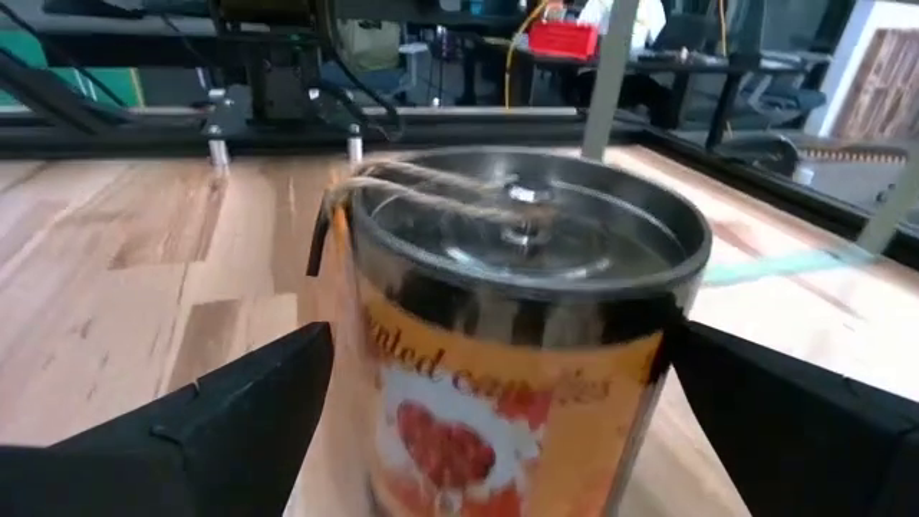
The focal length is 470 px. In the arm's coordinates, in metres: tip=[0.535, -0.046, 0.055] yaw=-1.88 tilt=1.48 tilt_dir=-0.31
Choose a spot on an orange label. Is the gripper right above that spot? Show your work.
Orange label: pixel (474, 430)
Going straight down, the gripper lands at: (498, 500)
Offset right in the image ≈ -0.009 m
Offset up in the image ≈ -0.028 m, after correcting for the viewing angle (in raw pixels, the point is above the landing spot)
Image right, in the arm's axes = (cos(yaw), sin(yaw)) = (cos(-1.88), sin(-1.88)) = (-0.304, -0.953)
Image up, in the arm's axes = (-sin(yaw), cos(yaw)) = (0.953, -0.304)
Move = offset right · image right + offset up · image up = -0.009 · (-0.304, -0.953) + (-0.028) · (0.953, -0.304) = (-0.024, 0.017) m
New position = tip + move = (0.535, -0.046) + (-0.024, 0.017) = (0.511, -0.029) m
Distance to move = √((-0.024)² + 0.017²) = 0.029 m
Lined up (within 0.02 m)? 0.029 ≥ 0.02, so no
